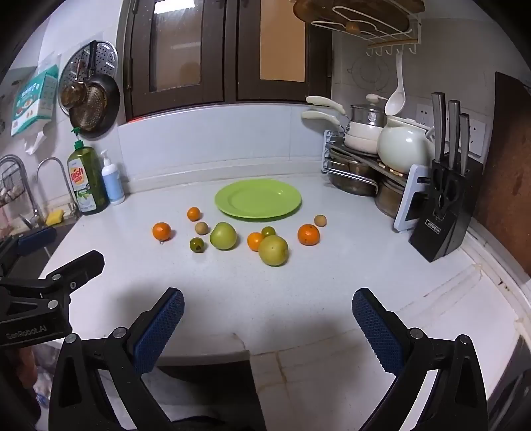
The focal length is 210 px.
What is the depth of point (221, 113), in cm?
56.8
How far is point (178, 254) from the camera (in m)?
0.366
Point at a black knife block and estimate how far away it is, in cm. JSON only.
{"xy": [439, 231], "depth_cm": 31.0}
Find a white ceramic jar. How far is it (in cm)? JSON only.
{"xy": [406, 144], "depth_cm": 34.7}
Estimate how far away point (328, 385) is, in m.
0.177
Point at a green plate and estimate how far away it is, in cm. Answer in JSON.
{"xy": [248, 198], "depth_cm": 54.8}
